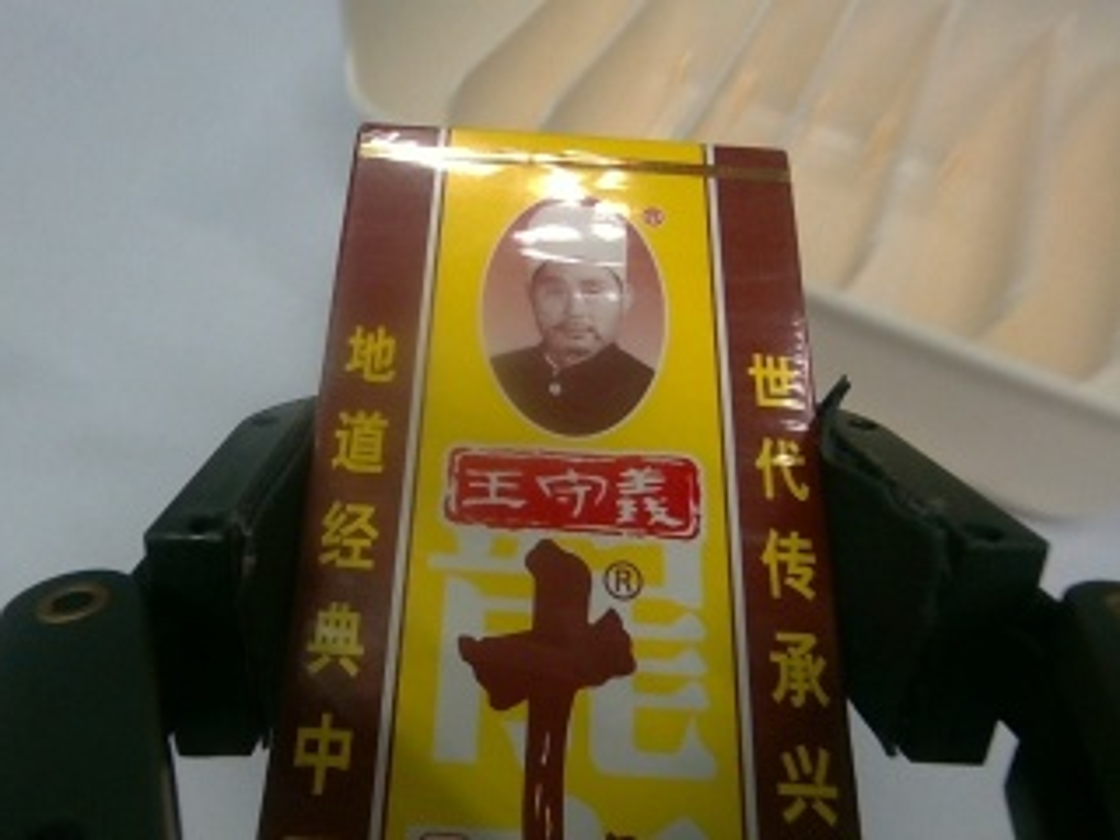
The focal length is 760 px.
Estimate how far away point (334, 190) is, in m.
0.25
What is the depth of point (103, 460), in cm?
18.9
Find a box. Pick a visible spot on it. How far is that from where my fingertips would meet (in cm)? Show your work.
Where the fingertips would meet: at (535, 463), depth ≈ 11.2 cm
Box: at (565, 677), depth ≈ 6.8 cm
Ahead = object depth - fingertip depth = 6.8 - 11.2 = -4.4 cm
Right of the fingertips ≈ -0.1 cm
Down from the fingertips ≈ 1.7 cm
Total distance = √(ahead² + right² + down²) = √((-4.4)² + (-0.1)² + 1.7²) = 4.7 cm
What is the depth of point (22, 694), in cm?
5.1
